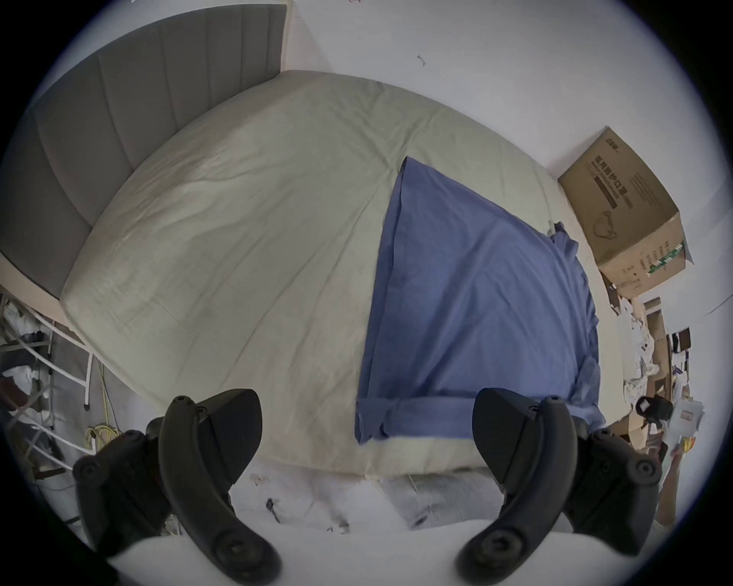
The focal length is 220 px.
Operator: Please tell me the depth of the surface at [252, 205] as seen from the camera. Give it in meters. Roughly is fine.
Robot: About 0.27 meters.
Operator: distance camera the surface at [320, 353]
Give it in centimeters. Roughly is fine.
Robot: About 22 centimeters.
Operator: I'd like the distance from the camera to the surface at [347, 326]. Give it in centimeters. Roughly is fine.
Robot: About 24 centimeters.
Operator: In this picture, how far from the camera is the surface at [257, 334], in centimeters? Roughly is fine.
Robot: About 21 centimeters.
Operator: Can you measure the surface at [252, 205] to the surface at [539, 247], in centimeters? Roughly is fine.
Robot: About 59 centimeters.
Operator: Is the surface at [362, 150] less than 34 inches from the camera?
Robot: Yes.
